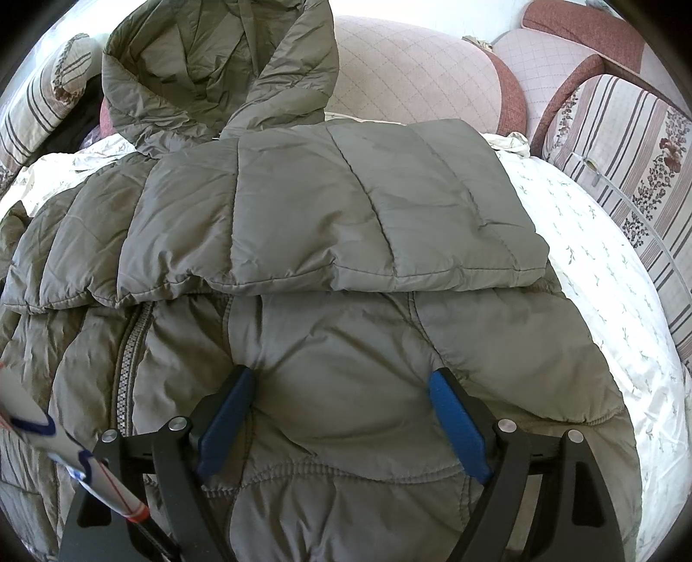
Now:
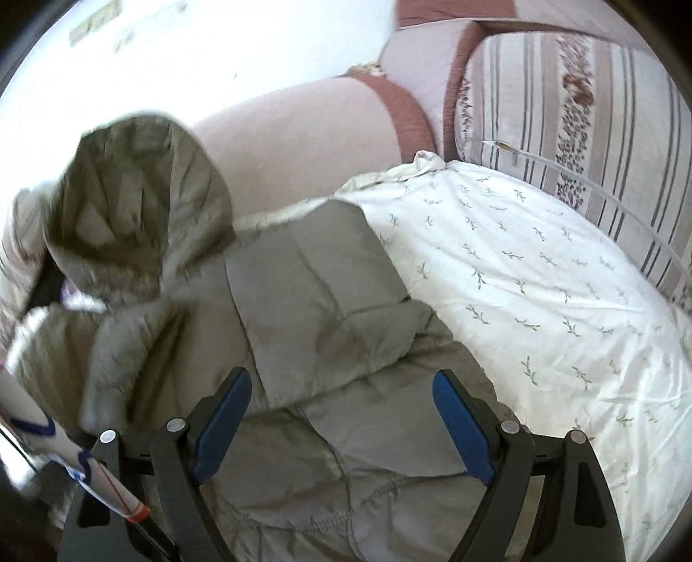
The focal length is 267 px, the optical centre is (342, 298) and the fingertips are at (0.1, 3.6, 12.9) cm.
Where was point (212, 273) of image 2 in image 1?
[312, 131]
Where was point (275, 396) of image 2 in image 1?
[410, 269]
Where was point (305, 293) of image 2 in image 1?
[441, 186]
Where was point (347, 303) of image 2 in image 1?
[486, 212]
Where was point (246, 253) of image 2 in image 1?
[356, 127]
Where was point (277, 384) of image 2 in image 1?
[416, 256]
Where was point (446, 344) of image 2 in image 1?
[558, 292]
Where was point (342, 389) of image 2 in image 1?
[476, 295]
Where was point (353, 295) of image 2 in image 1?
[493, 207]
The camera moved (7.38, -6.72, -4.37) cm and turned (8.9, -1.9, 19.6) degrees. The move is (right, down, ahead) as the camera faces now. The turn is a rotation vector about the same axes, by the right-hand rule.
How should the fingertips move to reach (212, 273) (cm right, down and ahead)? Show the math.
Same point in image 1: (312, 131)
Lens distortion: too large to triangulate
Depth ~ 25.1 cm
Right of the camera ~ -13.4 cm
Down from the camera ~ -2.6 cm
Offset = (right, down, depth) - fingertips = (-13.4, -2.6, 25.1) - (0.1, 3.6, 12.9) = (-13.5, -6.2, 12.2) cm
Between the fingers? no
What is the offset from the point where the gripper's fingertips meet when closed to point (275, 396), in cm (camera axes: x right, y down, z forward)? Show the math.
Same point in image 1: (410, 269)
Lens distortion: small
Without the rotation = (410, 269) rotated by (-8.9, 1.9, -19.6) degrees = (412, 287)
Disparity in x = 412 - 275 = 137 px
Pixels from centre = 412 - 342 = 70 px
Depth = (focal length * move right - pixels from centre * move ahead) / disparity = (267 * 7.38 - 70 * (-4.37)) / 137 = (1970.46 - (-305.9)) / 137 = 2276.36 / 137 = 16.6 cm
Right of the camera ~ -4.5 cm
Down from the camera ~ 6.5 cm
Offset = (right, down, depth) - fingertips = (-4.5, 6.5, 16.6) - (0.1, 3.6, 12.9) = (-4.6, 2.9, 3.7) cm
Between the fingers? no
